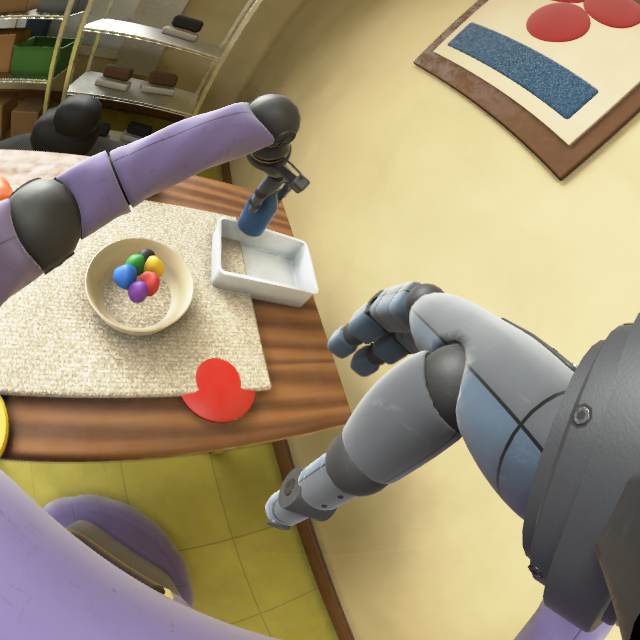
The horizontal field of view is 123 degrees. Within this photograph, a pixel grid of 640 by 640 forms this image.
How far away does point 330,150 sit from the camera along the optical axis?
100.4cm

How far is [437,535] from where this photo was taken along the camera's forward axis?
586 millimetres

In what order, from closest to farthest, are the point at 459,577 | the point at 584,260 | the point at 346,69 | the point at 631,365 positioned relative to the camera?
the point at 631,365 → the point at 584,260 → the point at 459,577 → the point at 346,69

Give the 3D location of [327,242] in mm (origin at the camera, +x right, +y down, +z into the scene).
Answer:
(26, -264, 993)

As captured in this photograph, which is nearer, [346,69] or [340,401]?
[340,401]

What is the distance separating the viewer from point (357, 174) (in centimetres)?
88.9

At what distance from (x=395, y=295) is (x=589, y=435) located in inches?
4.10

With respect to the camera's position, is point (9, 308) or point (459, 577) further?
point (459, 577)

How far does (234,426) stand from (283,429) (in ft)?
0.273

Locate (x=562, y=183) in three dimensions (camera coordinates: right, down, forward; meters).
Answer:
(0.492, -0.277, 0.417)

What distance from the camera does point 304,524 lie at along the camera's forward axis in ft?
3.231

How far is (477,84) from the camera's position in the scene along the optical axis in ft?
1.717

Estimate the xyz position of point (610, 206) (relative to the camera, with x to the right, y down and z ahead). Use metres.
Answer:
(0.550, -0.215, 0.341)

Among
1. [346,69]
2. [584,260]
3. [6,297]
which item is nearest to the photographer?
[6,297]

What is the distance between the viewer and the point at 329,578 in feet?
2.840

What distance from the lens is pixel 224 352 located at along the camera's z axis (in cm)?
44.9

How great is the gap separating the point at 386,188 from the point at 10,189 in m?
0.918

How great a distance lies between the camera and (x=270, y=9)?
4.421ft

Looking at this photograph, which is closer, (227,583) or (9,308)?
(9,308)

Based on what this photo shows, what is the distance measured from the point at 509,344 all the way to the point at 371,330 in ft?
0.336

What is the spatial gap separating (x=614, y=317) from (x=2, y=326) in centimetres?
96.9

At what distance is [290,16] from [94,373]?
2677 mm

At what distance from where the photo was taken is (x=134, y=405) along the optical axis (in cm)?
33.6
